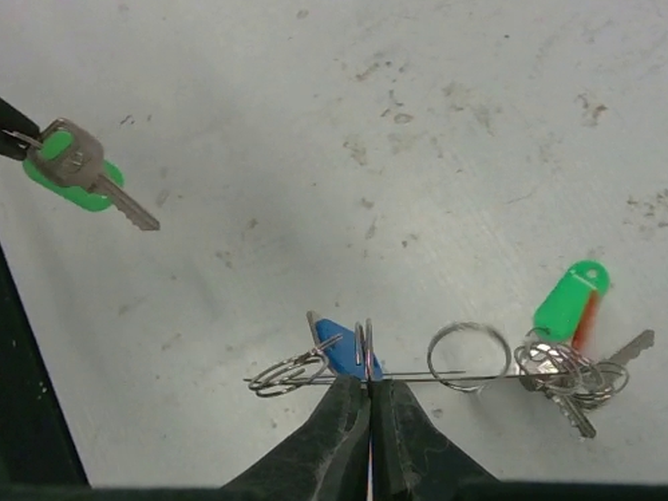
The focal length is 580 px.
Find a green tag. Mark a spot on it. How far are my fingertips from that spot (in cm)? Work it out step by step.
Where the fingertips would meet: at (369, 390), depth ≈ 14.9 cm
Green tag: at (572, 298), depth ≈ 30.4 cm
Forward = object depth − fingertip depth = 30.4 − 14.9 = 15.5 cm
Right of the fingertips ≈ 10.3 cm
Down from the fingertips ≈ -2.9 cm
Distance = √(forward² + right² + down²) = √(15.5² + 10.3² + (-2.9)²) = 18.8 cm
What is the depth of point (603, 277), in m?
0.305
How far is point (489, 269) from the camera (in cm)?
31.5
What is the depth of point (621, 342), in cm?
29.8
